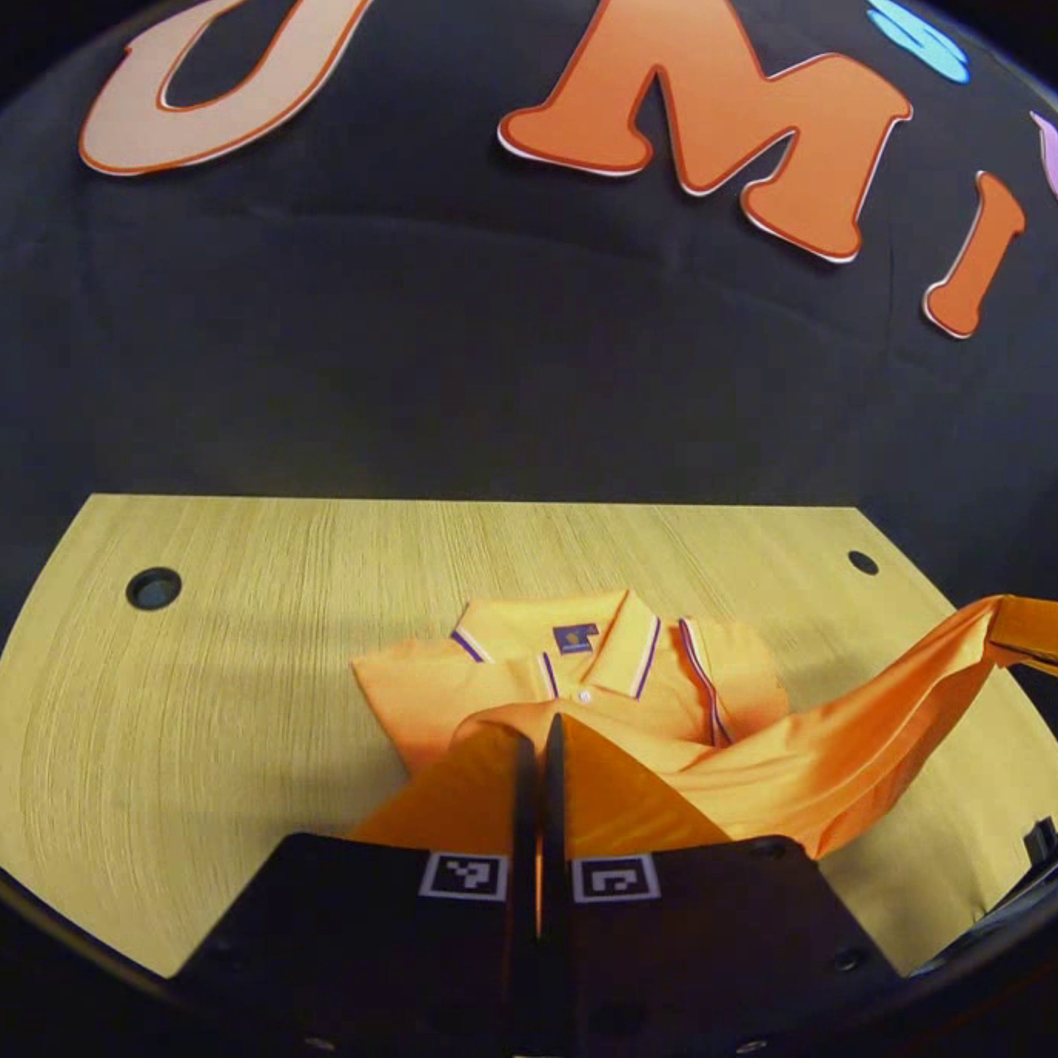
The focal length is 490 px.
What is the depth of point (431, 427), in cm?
46.0
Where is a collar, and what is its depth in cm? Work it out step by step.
Location: (501, 632)
Opposite edges: (467, 605), (654, 648)
Apparent span = sqrt((654 - 467)^2 + (648 - 605)^2) = 192 px
Physical span ≈ 16.8 cm
Distance from the camera = focal length * physical span / apparent span = 490 * 16.8 / 192 = 42.9 cm
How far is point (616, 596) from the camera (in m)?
0.45
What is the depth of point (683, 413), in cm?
51.6
